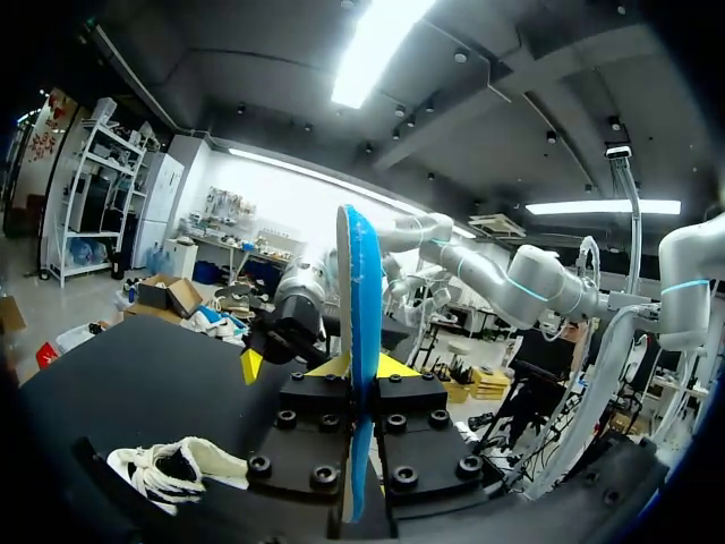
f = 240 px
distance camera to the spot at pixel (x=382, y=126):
3.45 m
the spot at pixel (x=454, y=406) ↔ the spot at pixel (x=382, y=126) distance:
4.01 m
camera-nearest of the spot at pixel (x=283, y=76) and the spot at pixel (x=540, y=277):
The spot at pixel (x=540, y=277)
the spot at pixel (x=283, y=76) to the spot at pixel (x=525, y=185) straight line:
4.45 m
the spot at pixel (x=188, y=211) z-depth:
3.79 m
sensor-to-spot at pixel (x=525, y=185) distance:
3.57 m
